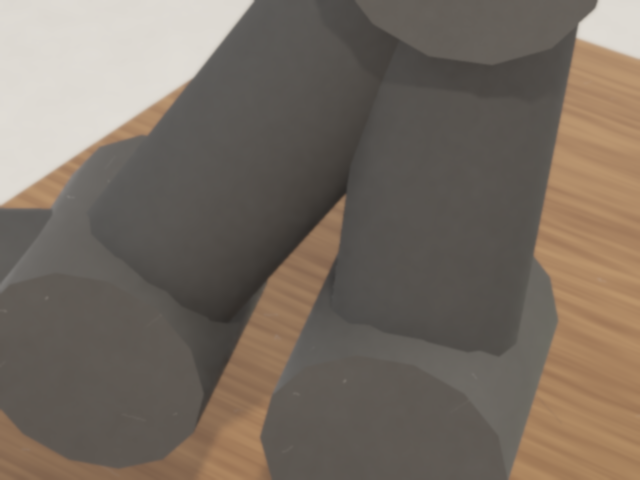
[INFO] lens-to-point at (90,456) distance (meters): 1.015
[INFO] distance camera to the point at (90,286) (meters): 0.962
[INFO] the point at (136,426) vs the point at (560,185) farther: point at (560,185)
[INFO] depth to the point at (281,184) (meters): 0.916
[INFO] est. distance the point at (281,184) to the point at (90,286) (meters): 0.100
